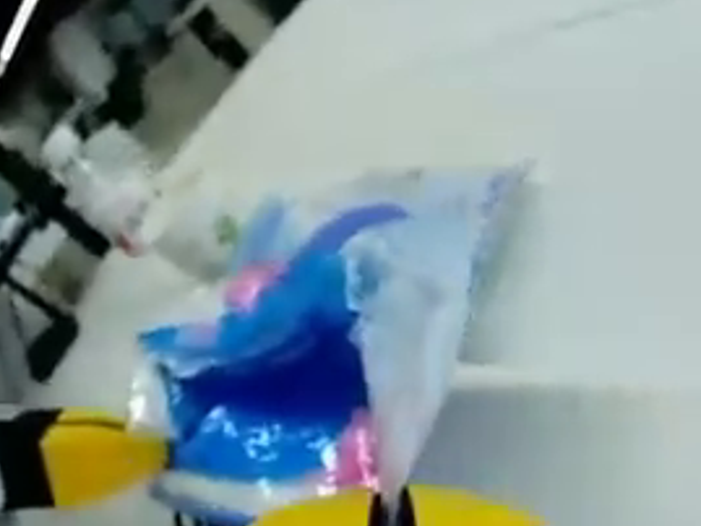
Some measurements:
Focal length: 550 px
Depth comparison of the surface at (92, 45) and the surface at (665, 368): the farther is the surface at (92, 45).
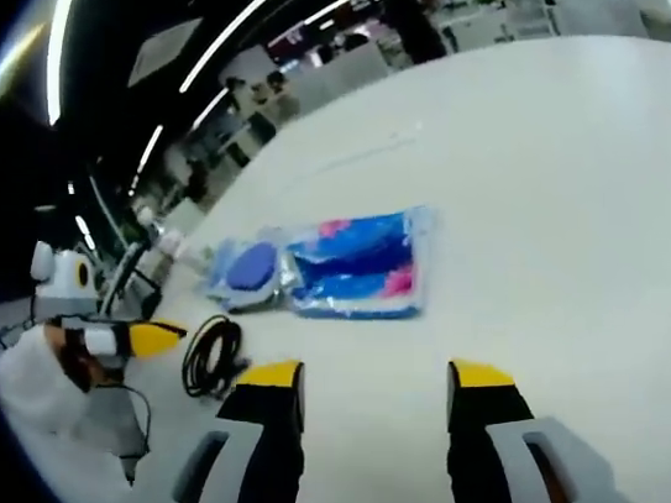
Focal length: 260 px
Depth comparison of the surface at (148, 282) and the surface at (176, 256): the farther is the surface at (148, 282).
